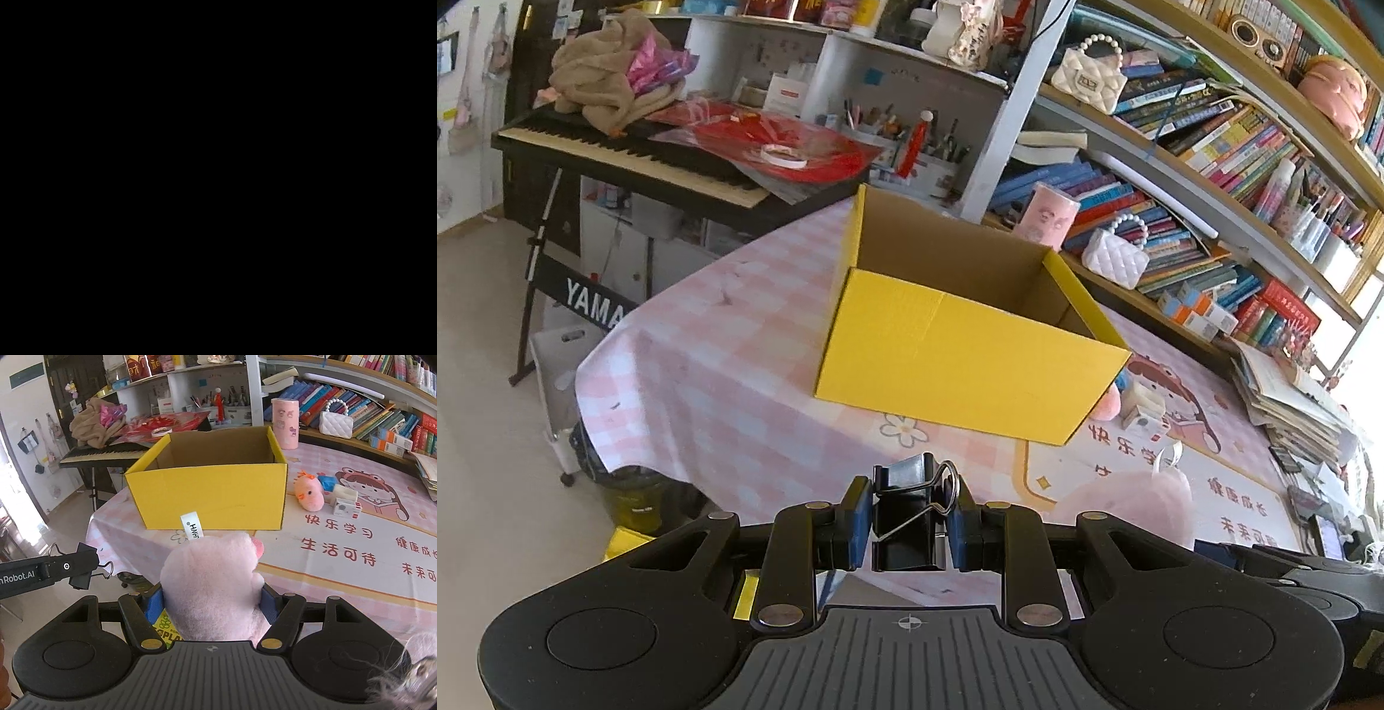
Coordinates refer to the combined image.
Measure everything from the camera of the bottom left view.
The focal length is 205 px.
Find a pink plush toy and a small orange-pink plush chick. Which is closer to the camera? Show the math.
Pink plush toy: pixel (213, 581), depth ≈ 11.0 cm
Small orange-pink plush chick: pixel (310, 493), depth ≈ 32.7 cm
Depths: 11.0 < 32.7
Closer: pink plush toy
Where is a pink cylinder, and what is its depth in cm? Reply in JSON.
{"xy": [286, 423], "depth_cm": 51.4}
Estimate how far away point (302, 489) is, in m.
0.34
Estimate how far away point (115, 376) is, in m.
0.88
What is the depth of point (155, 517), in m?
0.34
